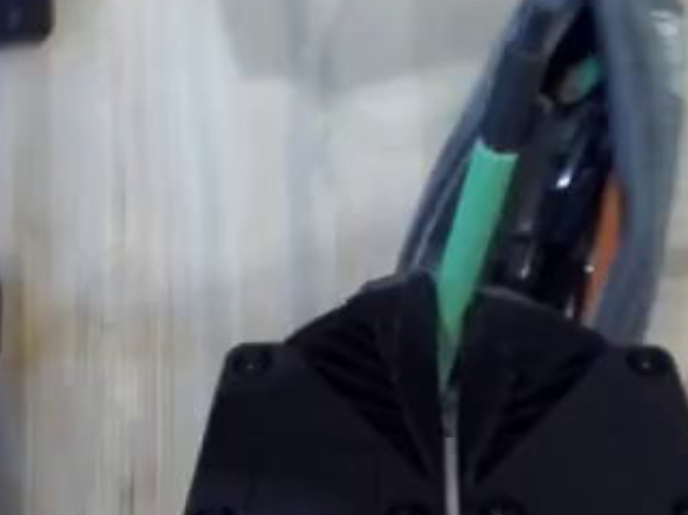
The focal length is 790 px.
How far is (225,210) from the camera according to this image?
1.352ft

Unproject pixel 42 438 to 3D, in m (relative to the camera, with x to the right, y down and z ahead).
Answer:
(-0.152, 0.092, 0.427)

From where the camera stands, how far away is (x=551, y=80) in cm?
33.3

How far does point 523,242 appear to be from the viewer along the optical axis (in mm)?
341

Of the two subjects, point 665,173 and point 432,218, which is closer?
point 432,218

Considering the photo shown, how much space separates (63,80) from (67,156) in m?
0.041

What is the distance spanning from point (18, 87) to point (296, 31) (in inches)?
6.12

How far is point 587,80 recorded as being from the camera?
0.334 meters

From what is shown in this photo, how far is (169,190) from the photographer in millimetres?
421

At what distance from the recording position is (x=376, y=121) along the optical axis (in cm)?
39.6

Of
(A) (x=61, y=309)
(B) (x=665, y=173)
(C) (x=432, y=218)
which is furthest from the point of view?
(A) (x=61, y=309)

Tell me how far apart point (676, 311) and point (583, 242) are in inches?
2.42

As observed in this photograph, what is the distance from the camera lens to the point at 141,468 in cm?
41.2

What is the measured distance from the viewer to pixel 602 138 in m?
0.332

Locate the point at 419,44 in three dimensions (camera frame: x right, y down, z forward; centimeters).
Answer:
(3.8, -10.8, 39.4)

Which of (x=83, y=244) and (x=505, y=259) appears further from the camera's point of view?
(x=83, y=244)

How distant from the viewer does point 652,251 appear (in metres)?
0.269

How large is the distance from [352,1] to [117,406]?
238mm

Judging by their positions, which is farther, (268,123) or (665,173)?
(268,123)

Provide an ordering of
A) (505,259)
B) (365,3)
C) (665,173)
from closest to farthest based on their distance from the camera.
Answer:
(665,173) < (505,259) < (365,3)

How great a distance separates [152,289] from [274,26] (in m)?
0.149

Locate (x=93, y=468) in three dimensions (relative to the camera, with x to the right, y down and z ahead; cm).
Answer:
(-12.4, 10.6, 41.8)

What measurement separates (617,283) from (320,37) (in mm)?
214
